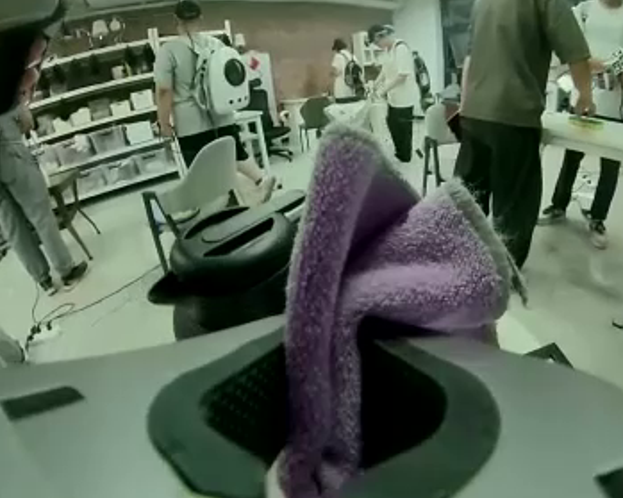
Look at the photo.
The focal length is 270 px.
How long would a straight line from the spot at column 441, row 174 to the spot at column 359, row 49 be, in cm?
423.0 centimeters
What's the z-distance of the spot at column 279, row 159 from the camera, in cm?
358.8 centimeters
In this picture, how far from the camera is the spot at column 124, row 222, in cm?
243.5 centimeters
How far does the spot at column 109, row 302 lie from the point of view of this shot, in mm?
1516 millimeters
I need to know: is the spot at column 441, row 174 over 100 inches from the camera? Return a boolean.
false
